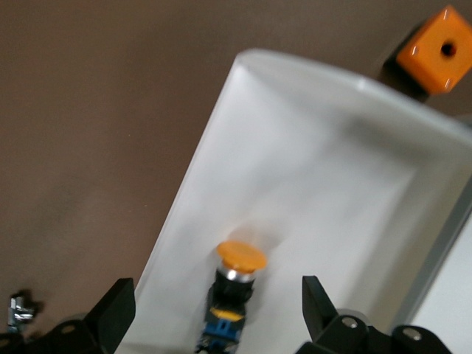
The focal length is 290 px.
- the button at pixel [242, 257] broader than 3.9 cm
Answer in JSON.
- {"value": false}
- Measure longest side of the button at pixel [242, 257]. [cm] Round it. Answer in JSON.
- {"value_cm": 4}
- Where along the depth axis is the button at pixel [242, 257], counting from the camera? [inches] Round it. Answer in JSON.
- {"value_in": 9}
